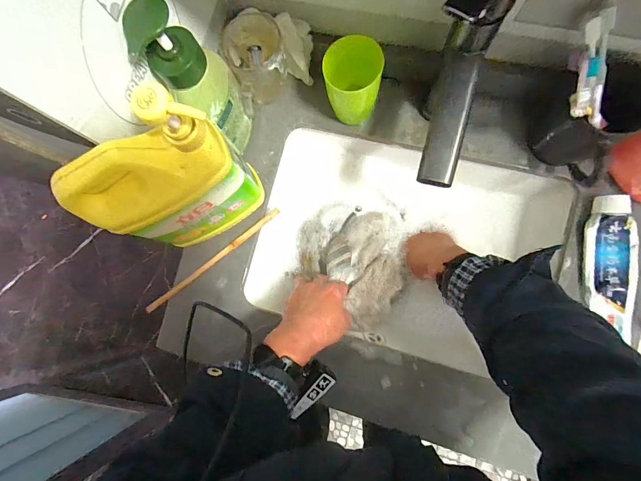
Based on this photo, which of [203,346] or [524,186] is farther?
[524,186]

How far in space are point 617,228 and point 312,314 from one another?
0.371 meters

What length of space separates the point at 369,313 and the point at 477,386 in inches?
6.40

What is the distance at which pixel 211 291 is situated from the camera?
46.0 cm

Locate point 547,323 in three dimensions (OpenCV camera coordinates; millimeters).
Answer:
(196, 73, 296)

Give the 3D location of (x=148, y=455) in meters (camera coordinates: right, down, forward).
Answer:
(-0.145, 0.181, 0.264)

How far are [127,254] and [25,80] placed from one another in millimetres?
1189

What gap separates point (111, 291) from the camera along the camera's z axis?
1.226 meters

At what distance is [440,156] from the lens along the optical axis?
0.331 metres

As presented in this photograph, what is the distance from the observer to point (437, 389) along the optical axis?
42.5cm

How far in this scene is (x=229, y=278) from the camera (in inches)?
18.32

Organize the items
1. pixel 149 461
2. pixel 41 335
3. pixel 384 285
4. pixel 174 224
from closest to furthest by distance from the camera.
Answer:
pixel 149 461 → pixel 174 224 → pixel 384 285 → pixel 41 335

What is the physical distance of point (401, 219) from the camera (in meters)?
0.548

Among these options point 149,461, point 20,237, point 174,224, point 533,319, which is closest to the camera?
point 149,461

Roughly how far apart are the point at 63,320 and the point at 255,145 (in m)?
1.289

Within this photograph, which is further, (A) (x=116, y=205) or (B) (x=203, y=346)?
(B) (x=203, y=346)

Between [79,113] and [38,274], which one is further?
[38,274]

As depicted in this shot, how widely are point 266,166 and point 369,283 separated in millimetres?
230

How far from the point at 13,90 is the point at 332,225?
0.390 meters

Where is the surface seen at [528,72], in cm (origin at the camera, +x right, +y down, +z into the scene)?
(24.8, -20.0, 42.1)

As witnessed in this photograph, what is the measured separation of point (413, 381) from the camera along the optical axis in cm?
42.8

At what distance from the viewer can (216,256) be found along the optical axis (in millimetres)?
470

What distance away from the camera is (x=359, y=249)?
510 mm
